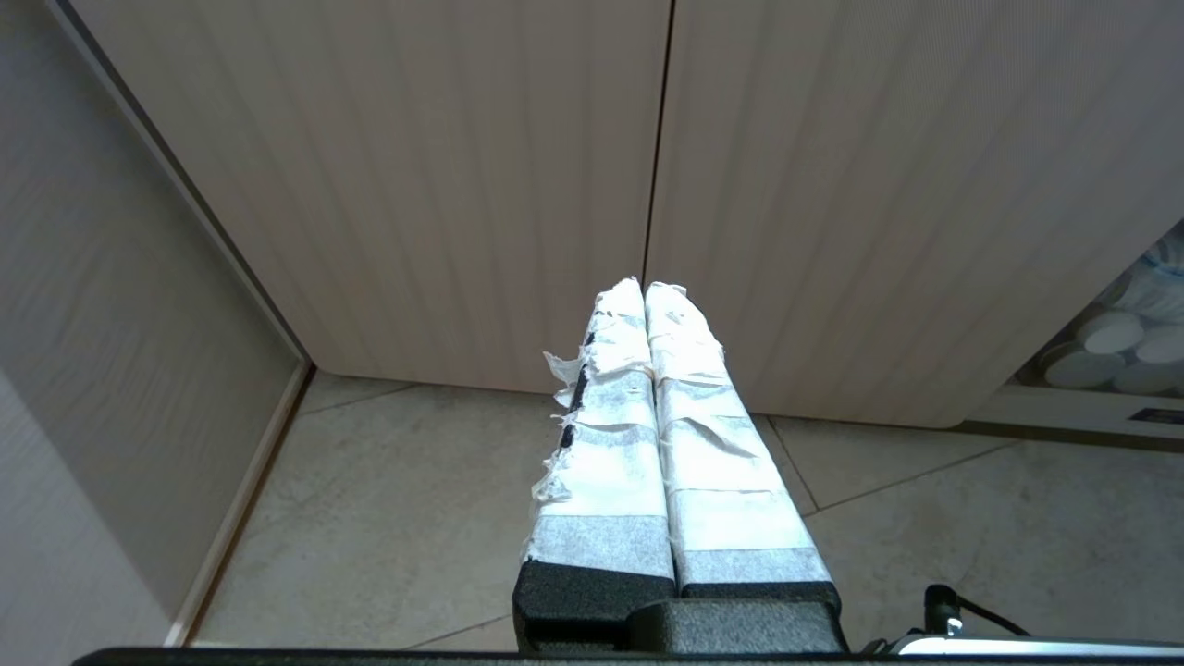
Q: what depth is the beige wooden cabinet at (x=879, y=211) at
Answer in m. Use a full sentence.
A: From the lens, the beige wooden cabinet at (x=879, y=211) is about 0.494 meters away.
